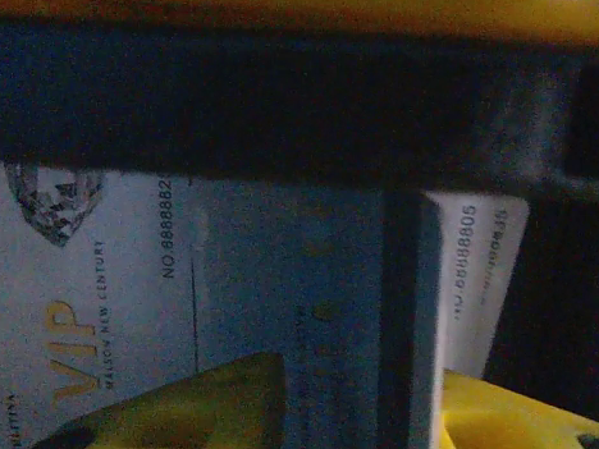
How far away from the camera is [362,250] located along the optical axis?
101 mm

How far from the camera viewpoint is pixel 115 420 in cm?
6.9

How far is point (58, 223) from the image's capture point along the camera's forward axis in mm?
112

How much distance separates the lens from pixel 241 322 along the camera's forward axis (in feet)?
0.366

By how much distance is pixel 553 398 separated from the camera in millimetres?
97

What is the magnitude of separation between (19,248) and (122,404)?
0.194 ft

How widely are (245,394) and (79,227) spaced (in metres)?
0.059

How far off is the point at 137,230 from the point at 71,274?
19mm

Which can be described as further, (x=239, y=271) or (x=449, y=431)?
(x=239, y=271)

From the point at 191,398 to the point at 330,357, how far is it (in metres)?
0.042

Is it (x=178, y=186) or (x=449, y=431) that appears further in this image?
(x=178, y=186)

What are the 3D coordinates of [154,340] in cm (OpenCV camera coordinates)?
(-3.3, 2.6, 11.7)

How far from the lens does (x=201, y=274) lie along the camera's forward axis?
4.35 inches

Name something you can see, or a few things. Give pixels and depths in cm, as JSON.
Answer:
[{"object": "bluish credit card", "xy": [301, 278], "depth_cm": 10.6}, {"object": "white VIP card", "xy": [71, 278], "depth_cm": 11.4}]

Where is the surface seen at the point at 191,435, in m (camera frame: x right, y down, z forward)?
(-0.016, 0.031, 0.075)

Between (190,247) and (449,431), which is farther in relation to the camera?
(190,247)

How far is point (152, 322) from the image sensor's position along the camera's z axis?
4.54 inches

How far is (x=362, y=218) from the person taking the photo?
0.100 m
